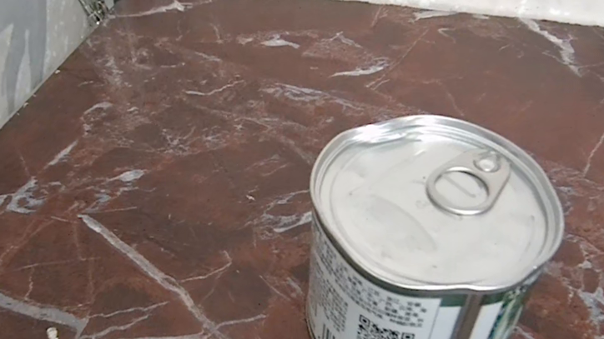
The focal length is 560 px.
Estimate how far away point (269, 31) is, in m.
0.37
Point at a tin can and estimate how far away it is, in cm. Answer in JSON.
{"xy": [438, 211], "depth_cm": 17.8}
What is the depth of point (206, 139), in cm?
30.2
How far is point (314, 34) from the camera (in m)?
0.37
